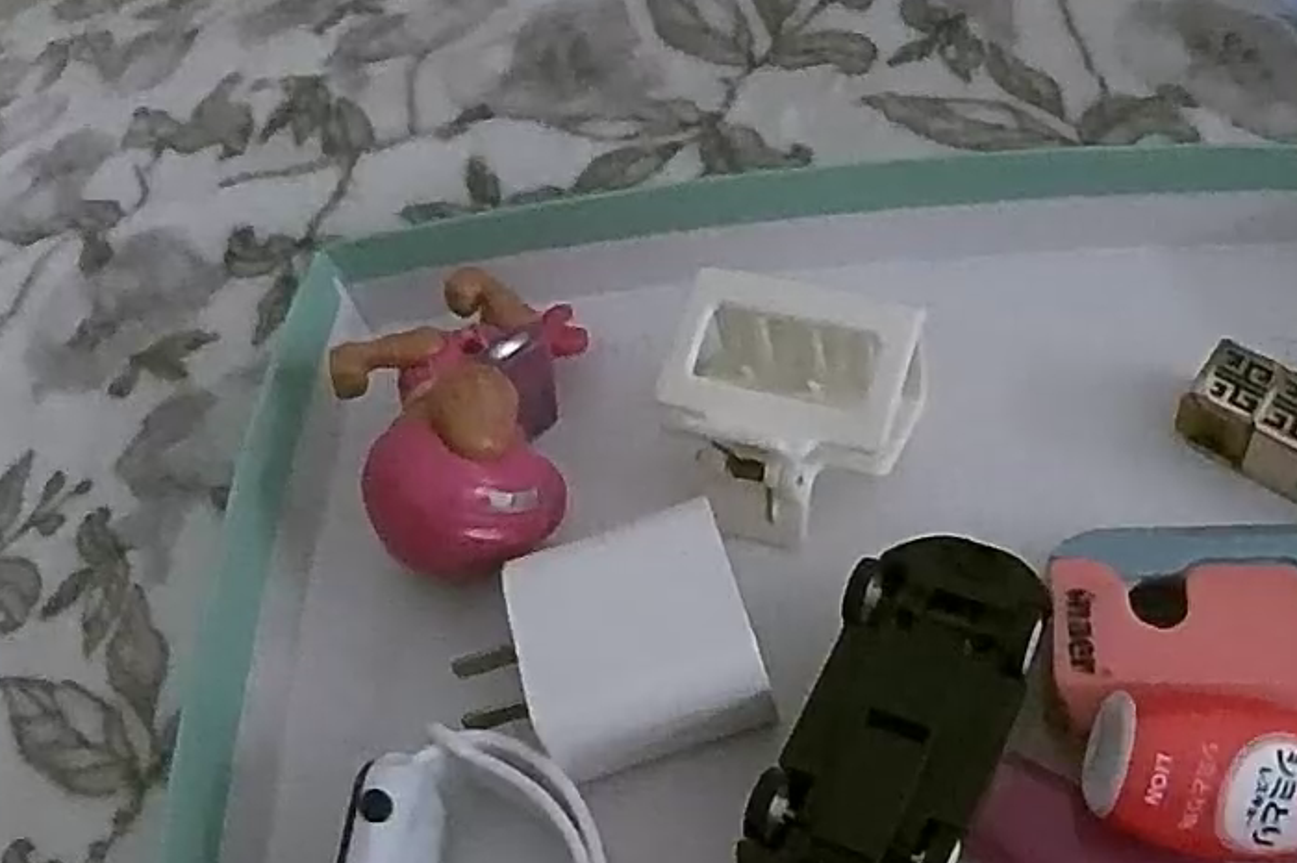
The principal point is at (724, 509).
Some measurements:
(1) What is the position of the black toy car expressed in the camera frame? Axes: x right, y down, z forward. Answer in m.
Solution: 0.017, 0.040, 0.178
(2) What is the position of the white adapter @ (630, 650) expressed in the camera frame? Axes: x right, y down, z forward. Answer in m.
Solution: -0.021, 0.014, 0.202
